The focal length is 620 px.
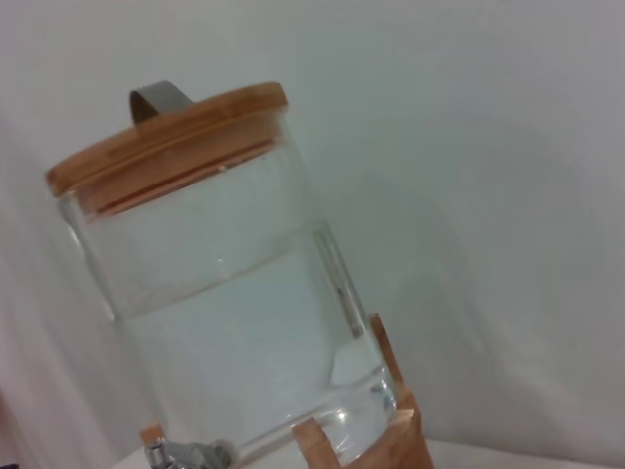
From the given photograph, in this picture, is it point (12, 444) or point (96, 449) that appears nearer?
point (96, 449)

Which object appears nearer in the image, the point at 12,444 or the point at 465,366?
the point at 465,366

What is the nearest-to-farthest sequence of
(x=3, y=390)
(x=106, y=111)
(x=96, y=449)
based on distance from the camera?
(x=106, y=111) < (x=96, y=449) < (x=3, y=390)

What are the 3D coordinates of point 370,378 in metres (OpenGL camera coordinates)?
(0.037, -0.091, -0.391)

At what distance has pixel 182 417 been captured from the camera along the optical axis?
0.379m

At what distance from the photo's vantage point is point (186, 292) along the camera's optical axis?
36.0 cm

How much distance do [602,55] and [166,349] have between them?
1.021 ft

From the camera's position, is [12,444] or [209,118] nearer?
[209,118]

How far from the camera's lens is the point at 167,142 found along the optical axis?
0.339m

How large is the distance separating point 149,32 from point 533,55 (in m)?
0.430

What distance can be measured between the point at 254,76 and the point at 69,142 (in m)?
0.429

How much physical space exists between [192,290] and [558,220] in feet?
0.809

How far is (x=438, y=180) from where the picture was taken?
476 mm

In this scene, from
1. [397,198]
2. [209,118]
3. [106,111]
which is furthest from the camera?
[106,111]

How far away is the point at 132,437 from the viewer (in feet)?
3.685

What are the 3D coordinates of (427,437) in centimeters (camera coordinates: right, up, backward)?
(11.1, -19.6, -59.8)

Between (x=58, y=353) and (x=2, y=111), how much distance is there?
1.604 feet

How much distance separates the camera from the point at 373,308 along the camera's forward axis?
58.4 cm

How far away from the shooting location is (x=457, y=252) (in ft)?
1.605

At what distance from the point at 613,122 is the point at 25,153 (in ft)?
3.001

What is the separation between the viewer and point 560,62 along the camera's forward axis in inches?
15.18

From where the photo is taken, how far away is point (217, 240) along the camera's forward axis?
14.07 inches

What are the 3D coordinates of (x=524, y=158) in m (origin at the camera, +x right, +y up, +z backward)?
(0.144, 0.051, -0.421)
